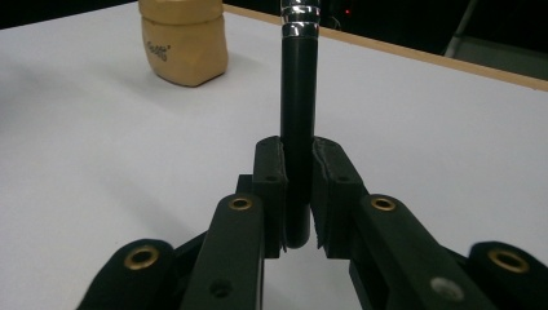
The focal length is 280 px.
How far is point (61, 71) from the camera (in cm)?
29.4
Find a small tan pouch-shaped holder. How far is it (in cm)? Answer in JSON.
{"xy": [184, 22], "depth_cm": 23.5}
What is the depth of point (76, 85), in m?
0.27
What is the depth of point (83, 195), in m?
0.17
